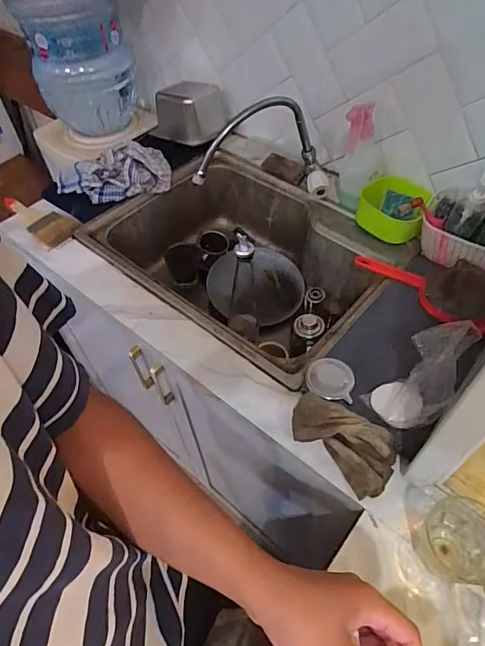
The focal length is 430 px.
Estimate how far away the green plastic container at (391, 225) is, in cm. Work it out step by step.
Opposite edges: (358, 199), (421, 220)
Actual size ~ 13.1 cm
Size in the image = sqrt((421 - 358)**2 + (220 - 199)**2) = 66 px
Depth = focal length * actual size / size in the image = 430 * 13.1 / 66 = 85.3 cm
